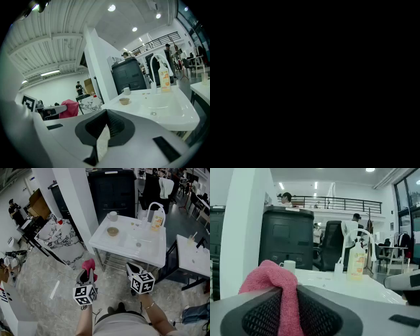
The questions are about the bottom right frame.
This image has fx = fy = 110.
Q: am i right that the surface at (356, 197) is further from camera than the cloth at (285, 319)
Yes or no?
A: Yes
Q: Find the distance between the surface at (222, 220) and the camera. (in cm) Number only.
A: 92.1
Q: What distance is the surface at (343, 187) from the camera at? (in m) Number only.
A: 5.871
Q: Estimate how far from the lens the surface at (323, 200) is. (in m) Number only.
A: 6.276
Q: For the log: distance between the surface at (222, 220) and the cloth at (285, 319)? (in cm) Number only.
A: 137.5
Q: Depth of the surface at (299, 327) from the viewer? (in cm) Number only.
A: 10.7
